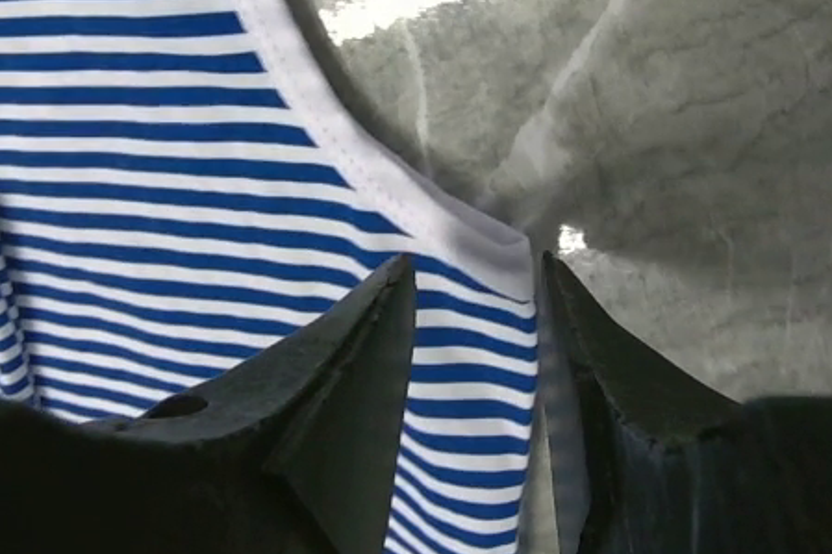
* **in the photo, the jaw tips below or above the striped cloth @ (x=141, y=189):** below
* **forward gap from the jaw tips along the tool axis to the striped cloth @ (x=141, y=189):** 4.5cm
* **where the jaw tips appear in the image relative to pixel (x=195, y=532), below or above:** above
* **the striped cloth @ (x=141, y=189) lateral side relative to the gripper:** left
